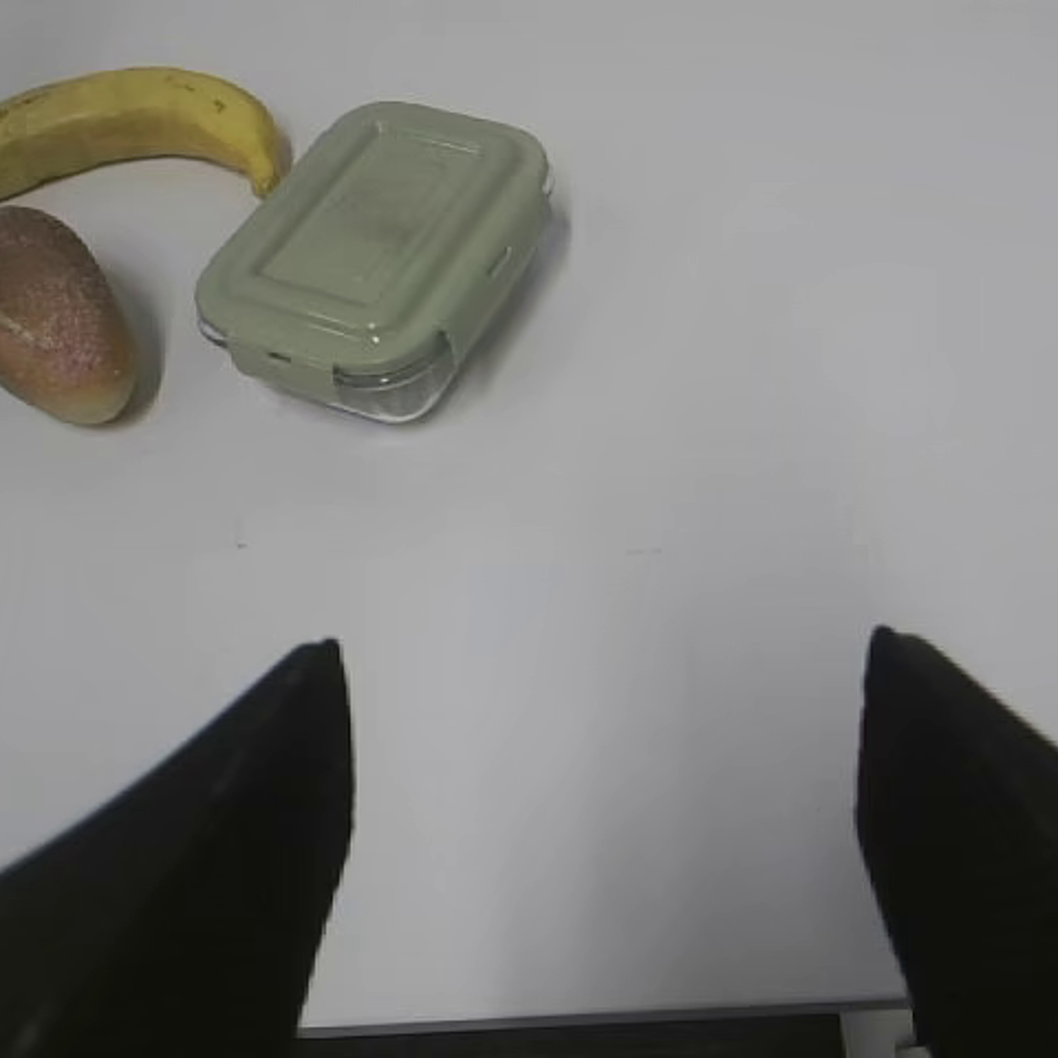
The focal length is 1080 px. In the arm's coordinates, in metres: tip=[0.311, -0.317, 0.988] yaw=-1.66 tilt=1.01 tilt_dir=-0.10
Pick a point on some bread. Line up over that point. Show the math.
Bread: pixel (34, 316)
Spot straight below the gripper: (575, 1013)
Gap right in the image ≈ -0.203 m
Gap up in the image ≈ 0.235 m
Image right, in the arm's axes = (cos(yaw), sin(yaw)) = (cos(-1.66), sin(-1.66)) = (-0.089, -0.996)
Image up, in the arm's axes = (-sin(yaw), cos(yaw)) = (0.996, -0.089)
Move = gap right * image right + gap up * image up = -0.203 * (-0.089, -0.996) + 0.235 * (0.996, -0.089) = (0.252, 0.181) m
Target = tip + move = (0.311, -0.317) + (0.252, 0.181) = (0.563, -0.136) m
Length of the move = sqrt(0.252^2 + 0.181^2) = 0.310 m
Lined up to begin with (within 0.02 m)? 0.310 >= 0.02, so no
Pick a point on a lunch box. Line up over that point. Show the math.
Lunch box: pixel (378, 252)
Spot straight below the gripper: (575, 1013)
Gap right in the image ≈ -0.076 m
Gap up in the image ≈ 0.251 m
Image right, in the arm's axes = (cos(yaw), sin(yaw)) = (cos(-1.66), sin(-1.66)) = (-0.089, -0.996)
Image up, in the arm's axes = (-sin(yaw), cos(yaw)) = (0.996, -0.089)
Move = gap right * image right + gap up * image up = -0.076 * (-0.089, -0.996) + 0.251 * (0.996, -0.089) = (0.257, 0.053) m
Target = tip + move = (0.311, -0.317) + (0.257, 0.053) = (0.568, -0.264) m
Length of the move = sqrt(0.257^2 + 0.053^2) = 0.262 m
Lined up to begin with (within 0.02 m)? 0.262 >= 0.02, so no
